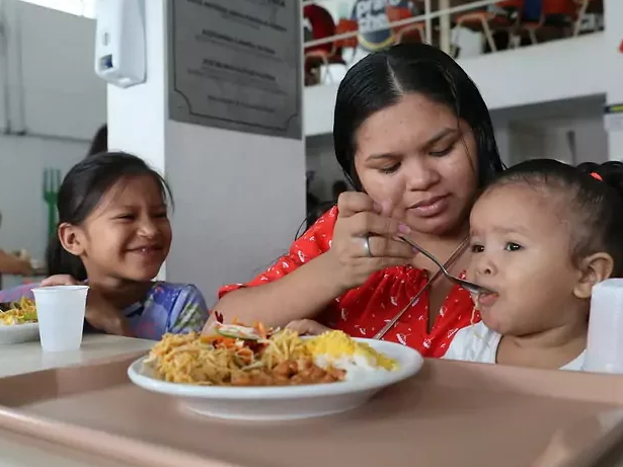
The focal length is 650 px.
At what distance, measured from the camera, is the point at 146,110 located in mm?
1991

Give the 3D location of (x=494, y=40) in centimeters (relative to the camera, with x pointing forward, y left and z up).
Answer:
(598, -169, 178)

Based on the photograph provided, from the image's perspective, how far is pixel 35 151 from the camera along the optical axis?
653cm

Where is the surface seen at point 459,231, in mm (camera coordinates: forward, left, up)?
(1148, -261, 4)

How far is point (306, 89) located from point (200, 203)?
4804mm

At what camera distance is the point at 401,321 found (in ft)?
3.69

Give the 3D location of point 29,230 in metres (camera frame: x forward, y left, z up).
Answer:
(6.53, 2.83, 0.03)

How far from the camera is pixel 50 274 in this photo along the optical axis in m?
1.77

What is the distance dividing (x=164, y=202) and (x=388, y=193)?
0.74 metres

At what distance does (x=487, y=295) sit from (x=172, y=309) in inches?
34.4

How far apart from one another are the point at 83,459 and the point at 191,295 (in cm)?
112

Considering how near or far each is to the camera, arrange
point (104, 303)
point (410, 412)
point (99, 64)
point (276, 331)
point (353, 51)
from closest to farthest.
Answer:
point (410, 412), point (276, 331), point (104, 303), point (99, 64), point (353, 51)

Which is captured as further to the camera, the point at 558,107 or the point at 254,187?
the point at 558,107

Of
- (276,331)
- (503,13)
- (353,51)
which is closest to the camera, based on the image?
(276,331)

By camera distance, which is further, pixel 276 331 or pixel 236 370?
pixel 276 331

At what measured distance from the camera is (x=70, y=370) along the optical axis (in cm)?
70

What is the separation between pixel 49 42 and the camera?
6608mm

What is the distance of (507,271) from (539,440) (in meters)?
0.46

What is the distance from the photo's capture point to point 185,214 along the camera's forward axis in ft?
6.60

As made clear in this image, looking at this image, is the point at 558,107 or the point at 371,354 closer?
the point at 371,354

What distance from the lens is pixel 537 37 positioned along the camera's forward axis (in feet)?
18.9

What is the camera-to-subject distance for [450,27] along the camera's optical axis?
231 inches

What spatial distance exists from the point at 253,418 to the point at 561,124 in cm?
722
